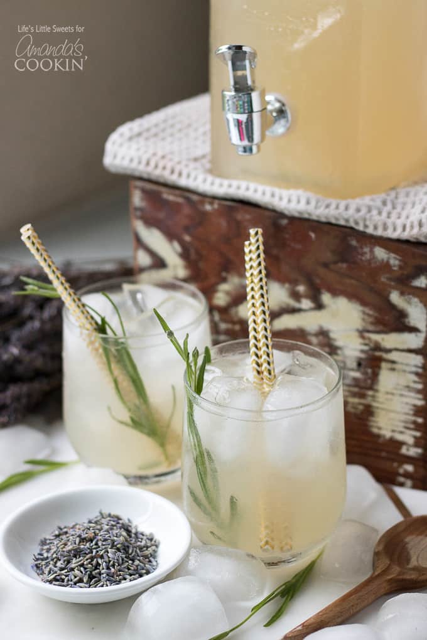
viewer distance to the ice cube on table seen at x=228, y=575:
62cm
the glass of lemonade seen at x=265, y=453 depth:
60cm
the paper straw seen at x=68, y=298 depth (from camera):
67cm
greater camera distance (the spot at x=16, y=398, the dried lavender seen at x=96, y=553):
the spot at x=16, y=398
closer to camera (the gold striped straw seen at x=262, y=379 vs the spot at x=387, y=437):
the gold striped straw seen at x=262, y=379
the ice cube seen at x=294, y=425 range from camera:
59cm
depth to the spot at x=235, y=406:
61cm
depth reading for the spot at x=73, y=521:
66cm
